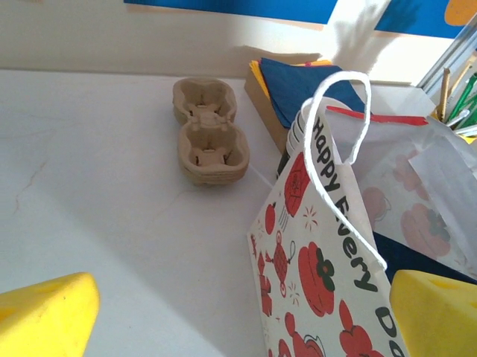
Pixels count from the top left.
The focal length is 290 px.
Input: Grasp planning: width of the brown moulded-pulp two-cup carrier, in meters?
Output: 0.095 meters.
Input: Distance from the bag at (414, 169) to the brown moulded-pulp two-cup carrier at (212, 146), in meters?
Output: 0.298 meters.
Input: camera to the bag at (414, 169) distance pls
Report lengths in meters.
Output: 0.285 meters.
